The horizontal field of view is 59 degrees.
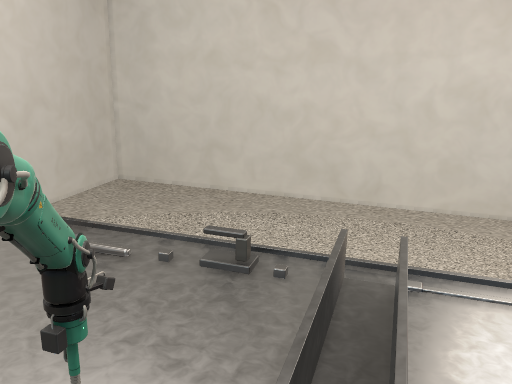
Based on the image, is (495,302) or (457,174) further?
(457,174)

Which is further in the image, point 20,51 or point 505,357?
point 20,51

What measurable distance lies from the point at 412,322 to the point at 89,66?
5570 mm

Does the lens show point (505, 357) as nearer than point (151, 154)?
Yes

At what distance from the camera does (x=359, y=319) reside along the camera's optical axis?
1462 millimetres

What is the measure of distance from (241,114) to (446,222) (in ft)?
9.270

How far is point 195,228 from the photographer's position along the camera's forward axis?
4.769 m

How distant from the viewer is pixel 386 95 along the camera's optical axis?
5.316m

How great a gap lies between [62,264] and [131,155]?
6.180 meters

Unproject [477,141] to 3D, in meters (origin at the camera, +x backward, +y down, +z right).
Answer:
(-5.136, -0.572, 2.510)

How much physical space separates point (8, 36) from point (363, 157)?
13.620ft

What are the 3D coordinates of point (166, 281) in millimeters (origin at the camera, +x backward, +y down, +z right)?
(-1738, 343, -343)

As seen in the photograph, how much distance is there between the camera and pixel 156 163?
21.338 ft

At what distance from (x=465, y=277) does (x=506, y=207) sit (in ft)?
13.149

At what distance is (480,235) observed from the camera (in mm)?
4747

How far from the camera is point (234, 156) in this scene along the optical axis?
610.3 cm

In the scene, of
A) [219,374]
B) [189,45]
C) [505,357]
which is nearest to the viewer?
[219,374]

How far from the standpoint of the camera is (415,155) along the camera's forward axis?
538.1cm

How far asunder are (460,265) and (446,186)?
1.598 m

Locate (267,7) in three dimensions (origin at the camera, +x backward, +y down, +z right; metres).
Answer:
(-5.488, -2.234, 0.139)

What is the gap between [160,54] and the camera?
6070 mm

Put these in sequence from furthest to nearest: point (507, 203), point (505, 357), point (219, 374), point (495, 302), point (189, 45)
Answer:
point (189, 45) → point (507, 203) → point (495, 302) → point (505, 357) → point (219, 374)

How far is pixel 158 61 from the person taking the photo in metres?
6.104
